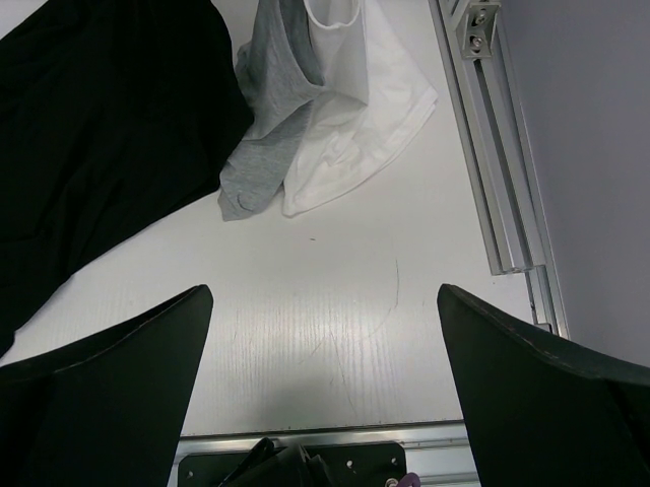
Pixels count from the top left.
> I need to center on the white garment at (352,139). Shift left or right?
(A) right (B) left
A
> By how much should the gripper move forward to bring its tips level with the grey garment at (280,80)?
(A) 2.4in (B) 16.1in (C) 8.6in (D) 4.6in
C
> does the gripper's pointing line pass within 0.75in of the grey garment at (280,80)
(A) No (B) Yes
A
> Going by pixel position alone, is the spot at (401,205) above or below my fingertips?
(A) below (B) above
B
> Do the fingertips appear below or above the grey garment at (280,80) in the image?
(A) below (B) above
A
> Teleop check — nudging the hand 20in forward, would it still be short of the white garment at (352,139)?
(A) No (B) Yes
A
